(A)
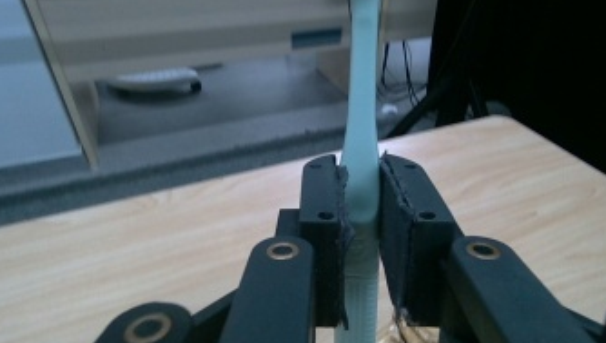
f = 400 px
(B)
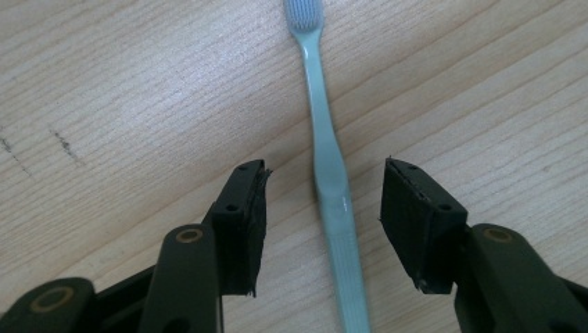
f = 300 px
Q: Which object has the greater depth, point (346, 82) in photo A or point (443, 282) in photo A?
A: Point (346, 82) in photo A
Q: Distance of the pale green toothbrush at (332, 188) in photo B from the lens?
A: About 116 mm
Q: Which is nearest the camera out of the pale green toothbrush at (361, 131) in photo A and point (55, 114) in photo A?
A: The pale green toothbrush at (361, 131) in photo A
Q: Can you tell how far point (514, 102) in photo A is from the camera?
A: About 1490 mm
